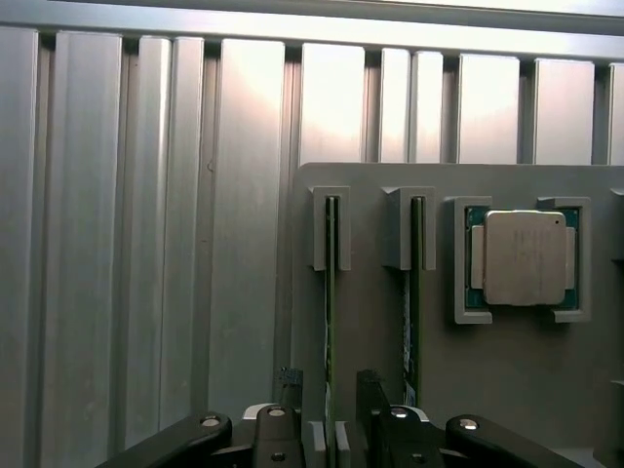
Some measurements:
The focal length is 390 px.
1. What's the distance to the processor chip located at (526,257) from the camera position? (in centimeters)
17.2 centimetres
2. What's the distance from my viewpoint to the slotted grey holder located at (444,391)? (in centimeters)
18.3 centimetres
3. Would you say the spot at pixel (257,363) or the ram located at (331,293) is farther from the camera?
the spot at pixel (257,363)
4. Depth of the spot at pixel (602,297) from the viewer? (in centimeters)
18.8 centimetres
